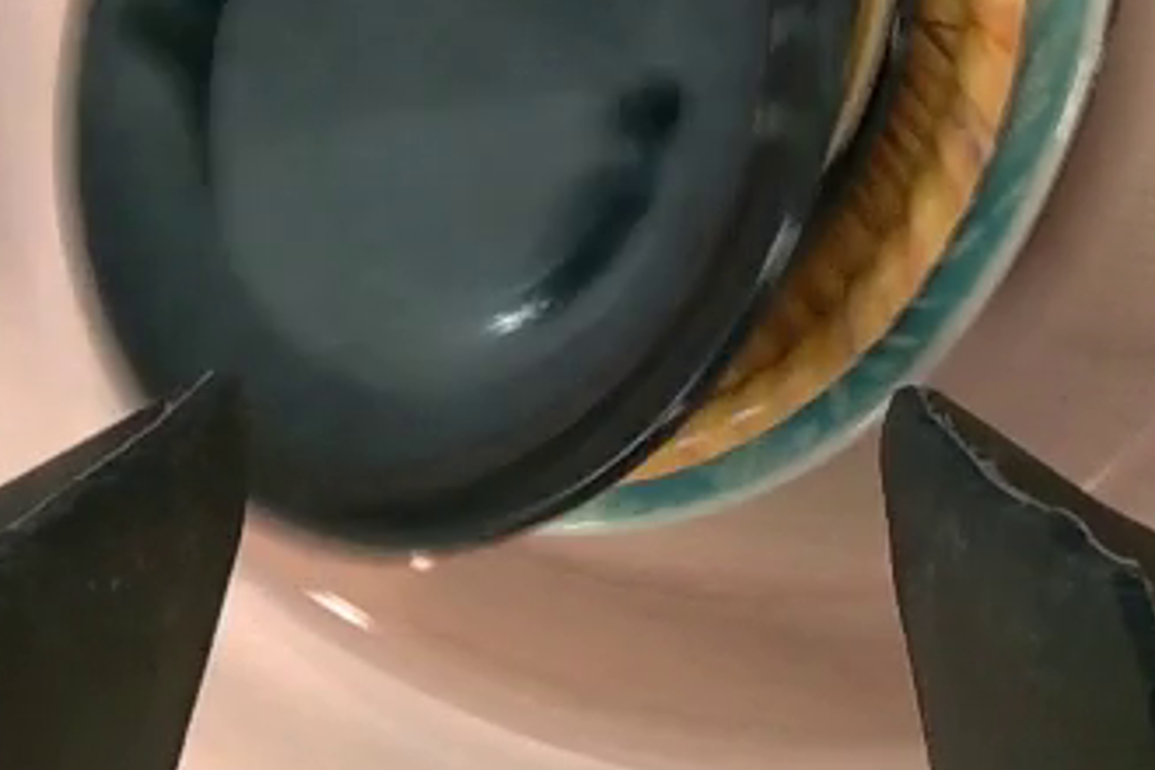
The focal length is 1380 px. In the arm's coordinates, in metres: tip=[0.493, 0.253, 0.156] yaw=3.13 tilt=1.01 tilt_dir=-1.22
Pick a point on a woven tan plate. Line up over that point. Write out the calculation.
Woven tan plate: at (873, 250)
Where the gripper would land: (830, 380)
Offset right in the picture ≈ 0.007 m
Offset up in the picture ≈ 0.021 m
Picture right, in the arm's axes = (cos(yaw), sin(yaw)) = (cos(3.13), sin(3.13)) = (-1.000, 0.012)
Picture up, in the arm's axes = (-sin(yaw), cos(yaw)) = (-0.012, -1.000)
Move = offset right × picture right + offset up × picture up = 0.007 × (-1.000, 0.012) + 0.021 × (-0.012, -1.000) = (-0.007, -0.021) m
Goal = tip + move = (0.493, 0.253) + (-0.007, -0.021) = (0.486, 0.232) m
Distance to move = √((-0.007)² + (-0.021)²) = 0.022 m
Already lined up (within 0.02 m)? 0.022 ≥ 0.02, so no
